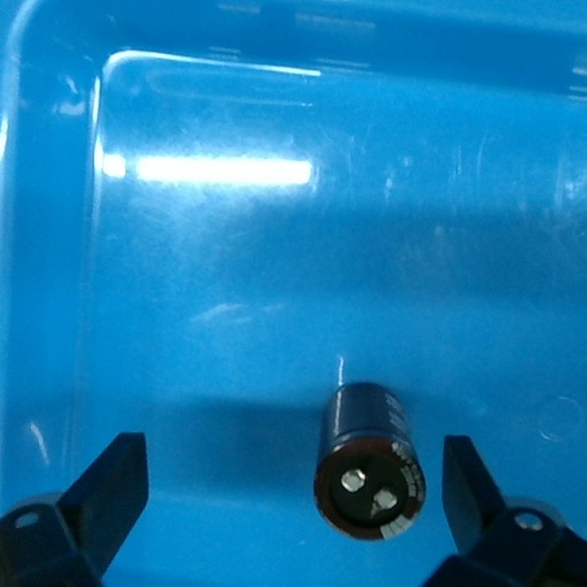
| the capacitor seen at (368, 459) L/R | right |
